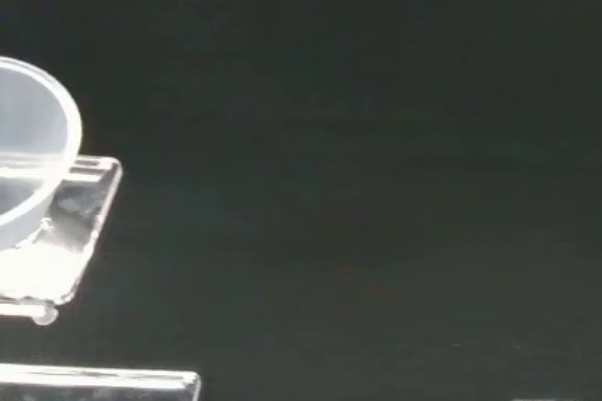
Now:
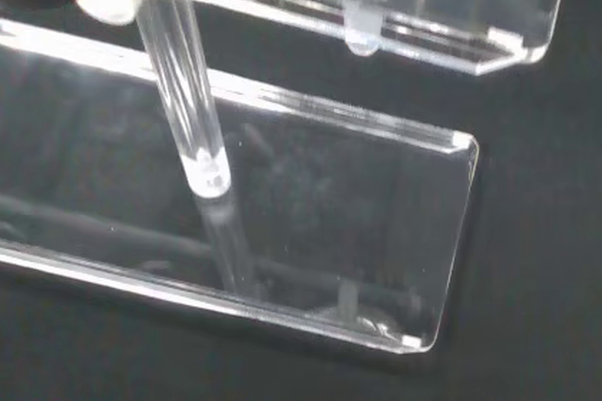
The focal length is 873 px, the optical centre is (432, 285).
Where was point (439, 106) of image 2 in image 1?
[173, 356]
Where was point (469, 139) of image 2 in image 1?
[193, 375]
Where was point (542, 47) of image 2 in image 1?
[70, 297]
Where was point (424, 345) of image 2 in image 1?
out of view
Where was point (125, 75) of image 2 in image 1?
out of view
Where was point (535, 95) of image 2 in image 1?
[245, 335]
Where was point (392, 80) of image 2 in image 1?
[137, 345]
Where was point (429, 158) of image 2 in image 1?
[164, 393]
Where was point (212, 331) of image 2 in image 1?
out of view
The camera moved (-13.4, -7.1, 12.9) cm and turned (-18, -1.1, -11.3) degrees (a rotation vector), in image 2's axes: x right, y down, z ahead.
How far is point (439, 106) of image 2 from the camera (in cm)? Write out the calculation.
Same point in image 1: (173, 356)
Lens distortion: small
With the camera's turn undone = (173, 356) rotated by (18, 1.1, 11.3) degrees = (201, 27)
Parallax in x = 201 − 439 = -238 px
Pixels from centre = 201 − 432 = -231 px
Depth = (focal length × move right − pixels from centre × move ahead) / parallax = (873 × (-13.4) − (-231) × 12.9) / (-238) = (-11698.2 − (-2979.9)) / (-238) = -8718.3 / (-238) = 36.6 cm
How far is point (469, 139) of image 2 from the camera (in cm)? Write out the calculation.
Same point in image 1: (193, 375)
Lens distortion: small
With the camera's turn undone = (193, 375) rotated by (18, 1.1, 11.3) degrees = (219, 51)
Parallax in x = 219 − 469 = -250 px
Pixels from centre = 219 − 432 = -213 px
Depth = (focal length × move right − pixels from centre × move ahead) / parallax = (873 × (-13.4) − (-213) × 12.9) / (-250) = (-11698.2 − (-2747.7)) / (-250) = -8950.5 / (-250) = 35.8 cm
